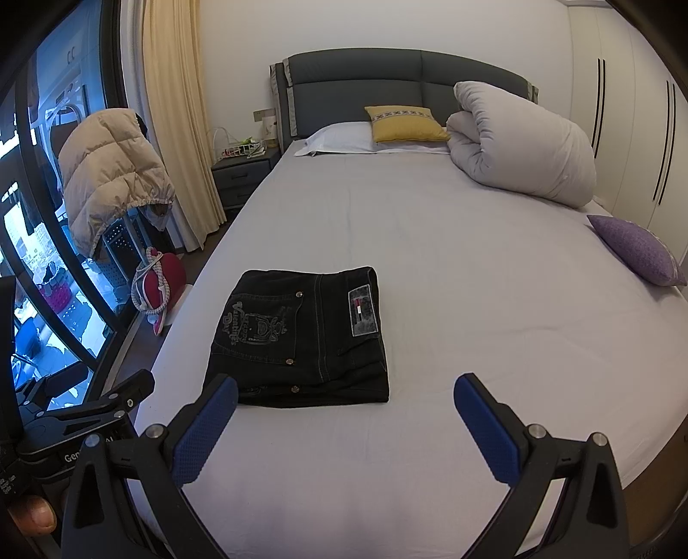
Operator: So which is further, point (438, 308) or point (121, 238)?
Robot: I'd go with point (121, 238).
Operator: Can you tell me which is farther away, point (217, 178) or point (259, 322)?
Robot: That's point (217, 178).
Operator: which one is more distant point (304, 400) or point (138, 188)
Robot: The farther one is point (138, 188).
